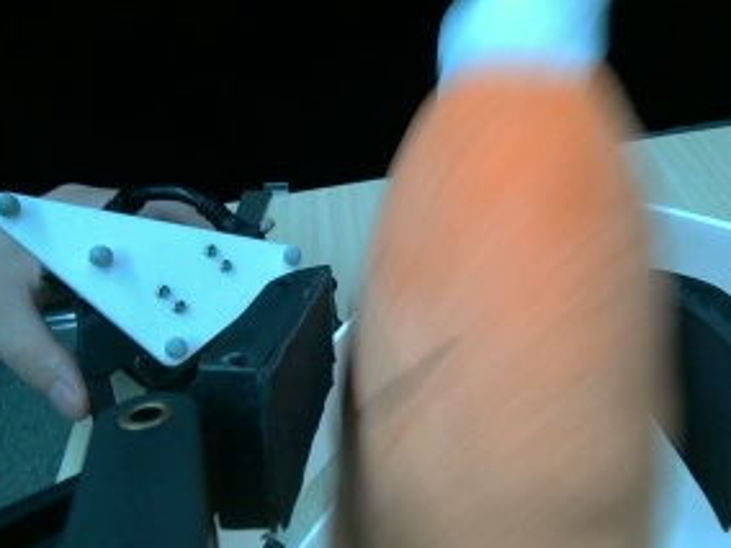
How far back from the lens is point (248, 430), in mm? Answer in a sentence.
The z-distance from the camera to point (248, 430) is 71 mm.
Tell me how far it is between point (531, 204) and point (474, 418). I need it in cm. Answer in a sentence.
The distance of point (531, 204) from point (474, 418) is about 2.6 cm.
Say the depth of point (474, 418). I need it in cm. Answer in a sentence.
From the lens, point (474, 418) is about 6.2 cm away.
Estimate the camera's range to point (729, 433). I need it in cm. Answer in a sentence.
Point (729, 433) lies at roughly 6.9 cm from the camera.
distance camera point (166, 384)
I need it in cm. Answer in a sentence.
The range from the camera to point (166, 384) is 23.2 cm.
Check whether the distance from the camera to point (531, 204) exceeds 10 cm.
No.
